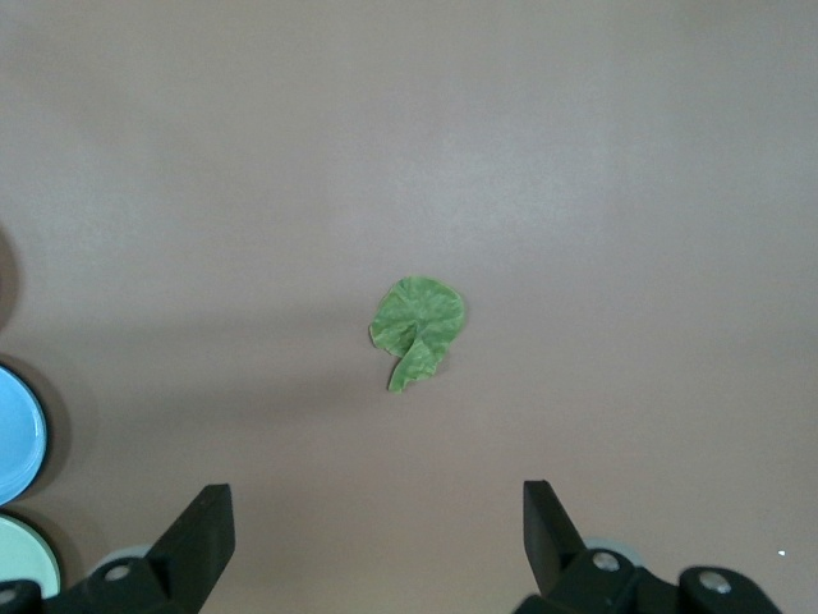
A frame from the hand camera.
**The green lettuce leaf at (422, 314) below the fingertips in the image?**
No.

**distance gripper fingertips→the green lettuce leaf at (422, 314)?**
My estimate: 443 millimetres.

